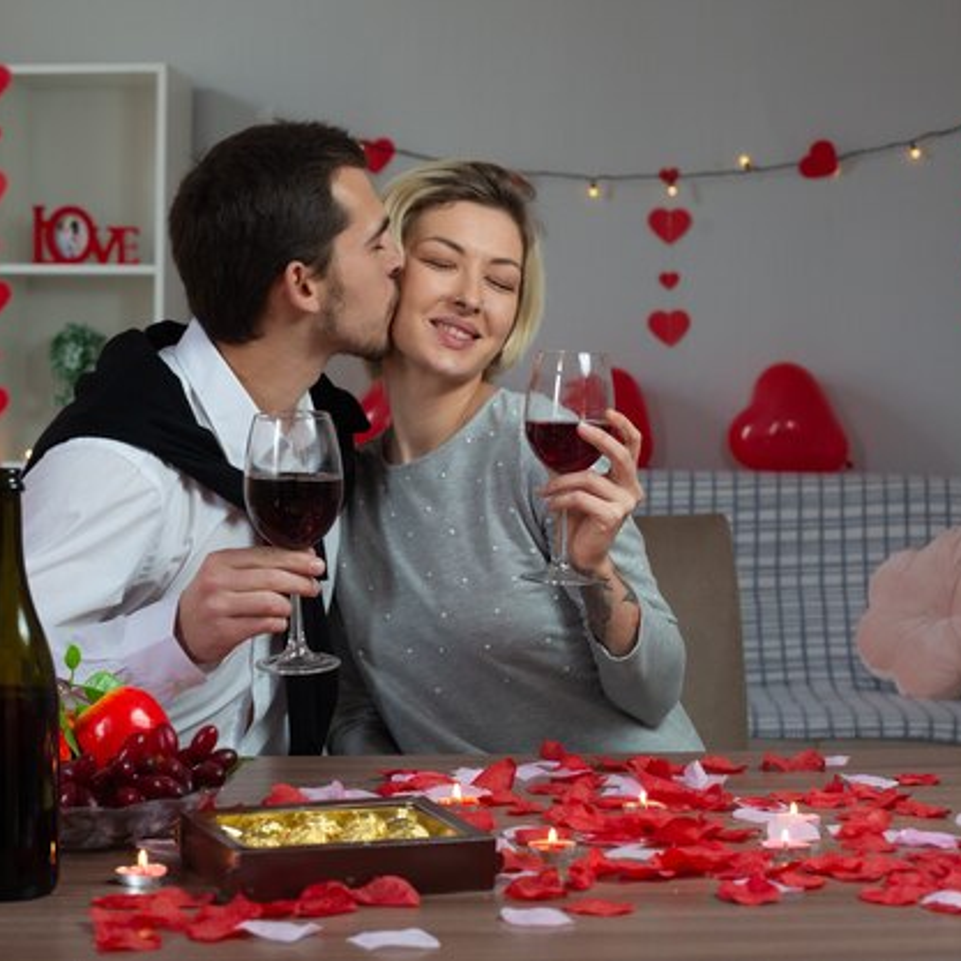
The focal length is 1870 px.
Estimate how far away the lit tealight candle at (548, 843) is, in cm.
150.1
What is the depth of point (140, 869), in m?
1.382
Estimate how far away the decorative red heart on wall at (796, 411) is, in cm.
474.6
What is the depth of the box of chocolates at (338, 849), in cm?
135.4
